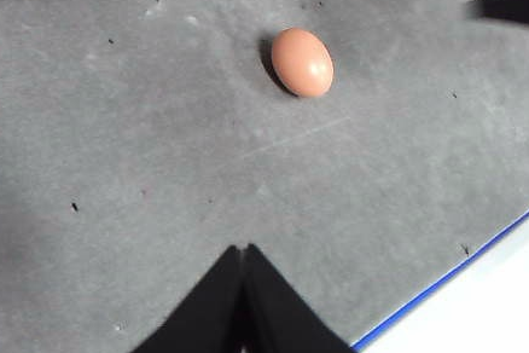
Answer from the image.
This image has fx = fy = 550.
1. From where this photo was taken, how far away is the egg at pixel (x=303, y=62)?
0.426 meters
2. Operator question: is the egg at pixel (x=303, y=62) on the right of the gripper? True or false?
True
